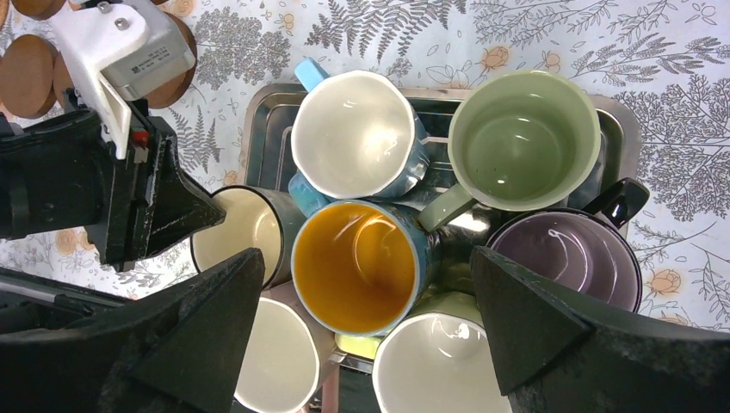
Input: Quick check: if the gripper pushes 18 centimeters straight ahead, do the fingertips stop short of the mauve mug at 564,241?
Output: no
Input: Moving left or right — which one takes the gripper toward the mauve mug at 564,241?
Output: right
Input: Should the gripper move right or left so that it ends up farther from the pale green mug at 525,128?
Output: left
Input: If the camera-carrying gripper advances 30 centimeters, do the fingertips travel past the point even with the pale green mug at 525,128?
Output: yes
